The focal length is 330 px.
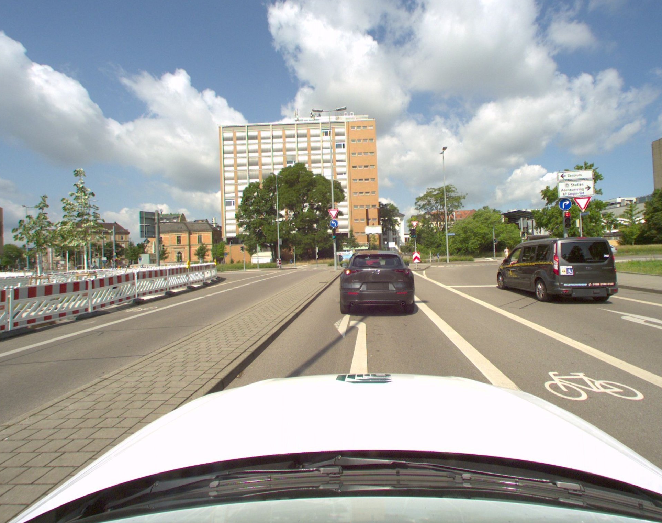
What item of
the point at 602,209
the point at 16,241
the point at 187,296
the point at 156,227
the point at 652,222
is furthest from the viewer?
the point at 652,222

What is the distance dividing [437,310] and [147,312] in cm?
820

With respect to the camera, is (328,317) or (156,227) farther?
(156,227)

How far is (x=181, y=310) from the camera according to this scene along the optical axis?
10147mm

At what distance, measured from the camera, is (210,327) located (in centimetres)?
662

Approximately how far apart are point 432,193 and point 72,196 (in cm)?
6925

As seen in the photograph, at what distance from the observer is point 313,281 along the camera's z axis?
15622 millimetres

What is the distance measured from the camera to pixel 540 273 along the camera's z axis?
884cm

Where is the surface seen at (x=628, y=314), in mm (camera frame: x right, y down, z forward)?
(6560, 1148, 6840)

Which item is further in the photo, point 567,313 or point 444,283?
point 444,283

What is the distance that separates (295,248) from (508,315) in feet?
190

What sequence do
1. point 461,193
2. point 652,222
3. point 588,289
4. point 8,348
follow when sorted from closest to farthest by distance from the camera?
point 8,348 < point 588,289 < point 652,222 < point 461,193

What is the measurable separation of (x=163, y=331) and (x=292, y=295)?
427 centimetres

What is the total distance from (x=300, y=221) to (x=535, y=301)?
185 ft

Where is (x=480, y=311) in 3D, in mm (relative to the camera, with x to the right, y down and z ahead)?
(3649, 1192, 7861)

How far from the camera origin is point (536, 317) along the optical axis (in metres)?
6.98

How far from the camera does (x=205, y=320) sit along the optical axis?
26.2ft

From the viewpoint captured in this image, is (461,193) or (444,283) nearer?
(444,283)

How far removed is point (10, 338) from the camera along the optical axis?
7929 mm

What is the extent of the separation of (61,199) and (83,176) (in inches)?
54.4

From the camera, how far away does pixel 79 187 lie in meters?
16.5

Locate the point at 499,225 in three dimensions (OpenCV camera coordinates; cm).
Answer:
(2606, -545, 4913)

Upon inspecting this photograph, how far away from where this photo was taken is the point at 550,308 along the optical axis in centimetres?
787
